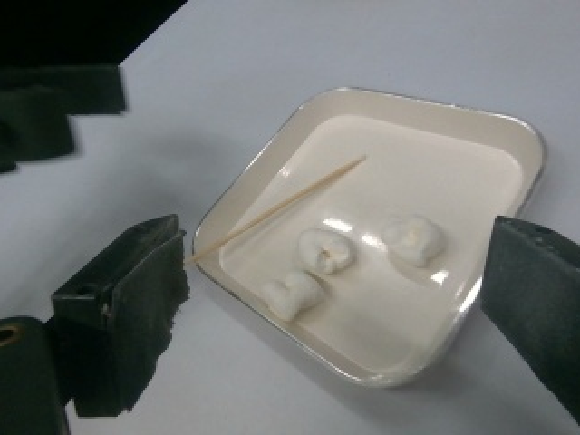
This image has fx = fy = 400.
I'd like to know how much farther the surface at (164, 223) is than the surface at (38, 334) from where the camera is.
31 mm
closer one? the square white tray at pixel (415, 98) / the surface at (116, 100)
If it isn't there, say unknown.
the surface at (116, 100)
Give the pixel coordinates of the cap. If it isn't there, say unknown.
unknown
What's the camera's distance to the thin wooden stick at pixel (303, 193)? If it isn't there, say unknown.
242 mm
From the camera's point of view, is the surface at (361, 140) or the surface at (247, 339) farther away?
the surface at (361, 140)
